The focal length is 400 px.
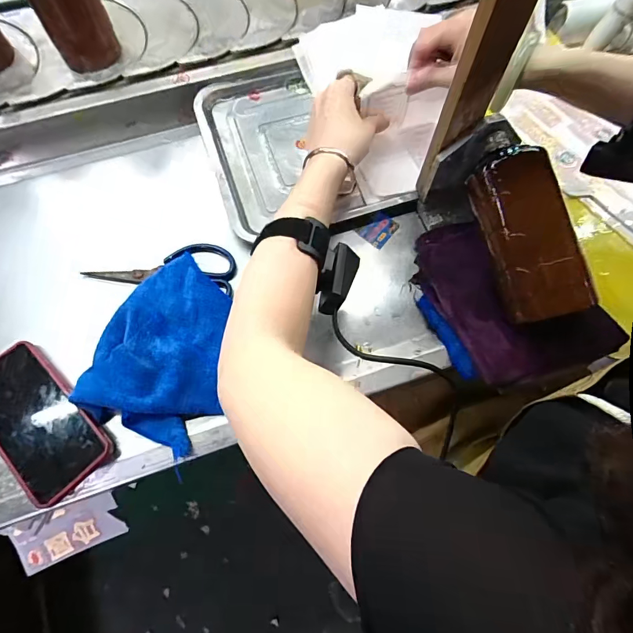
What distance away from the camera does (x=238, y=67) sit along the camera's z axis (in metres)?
0.559

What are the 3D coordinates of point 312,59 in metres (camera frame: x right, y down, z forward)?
(-0.006, -0.376, 0.587)

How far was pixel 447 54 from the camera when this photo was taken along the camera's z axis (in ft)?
1.427

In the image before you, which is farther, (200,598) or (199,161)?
(200,598)

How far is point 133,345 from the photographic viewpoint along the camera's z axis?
427mm

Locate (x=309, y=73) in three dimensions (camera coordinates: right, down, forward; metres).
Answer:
(-0.010, -0.365, 0.603)

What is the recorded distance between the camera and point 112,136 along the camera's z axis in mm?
579

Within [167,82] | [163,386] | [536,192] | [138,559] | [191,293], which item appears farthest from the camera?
[138,559]

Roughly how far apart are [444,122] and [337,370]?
27.8cm

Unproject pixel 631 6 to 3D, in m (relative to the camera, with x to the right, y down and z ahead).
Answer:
(0.428, -0.421, 0.544)

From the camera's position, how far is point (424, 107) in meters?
0.525

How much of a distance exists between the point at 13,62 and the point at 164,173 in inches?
10.85

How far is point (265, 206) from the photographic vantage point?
1.668 ft

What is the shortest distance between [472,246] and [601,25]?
1.373 feet

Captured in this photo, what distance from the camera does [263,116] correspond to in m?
0.555

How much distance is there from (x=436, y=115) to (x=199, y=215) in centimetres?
34.8

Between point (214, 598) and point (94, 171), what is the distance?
0.980 metres

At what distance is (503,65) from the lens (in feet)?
1.159

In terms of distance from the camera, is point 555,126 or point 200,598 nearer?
point 555,126

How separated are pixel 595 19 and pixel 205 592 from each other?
137.7 cm

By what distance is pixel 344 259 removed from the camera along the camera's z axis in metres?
0.386

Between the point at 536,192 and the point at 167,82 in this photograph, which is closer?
the point at 536,192

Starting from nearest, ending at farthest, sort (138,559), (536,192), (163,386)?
(536,192), (163,386), (138,559)
